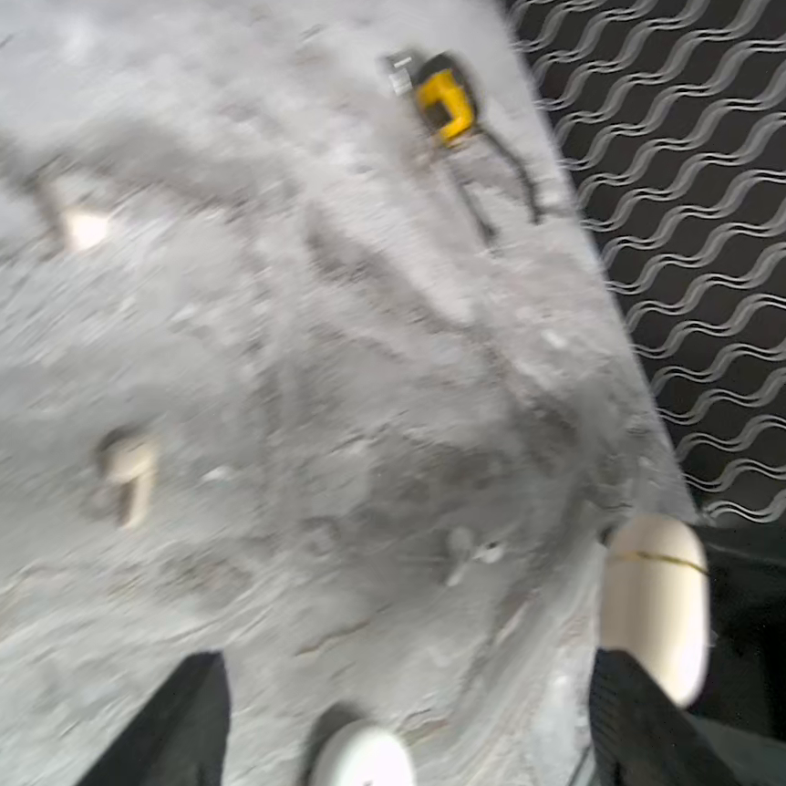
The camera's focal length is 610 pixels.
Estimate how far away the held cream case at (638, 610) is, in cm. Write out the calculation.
Physical size ≈ 2.5 cm
Edge pixels: (600, 610), (708, 610)
Apparent size = 708 - 600 = 108 px
Distance from the camera = focal length · physical size / apparent size = 610 · 2.5 / 108 = 14.1 cm
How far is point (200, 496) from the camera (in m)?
0.256
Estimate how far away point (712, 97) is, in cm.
70.7
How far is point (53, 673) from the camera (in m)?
0.197
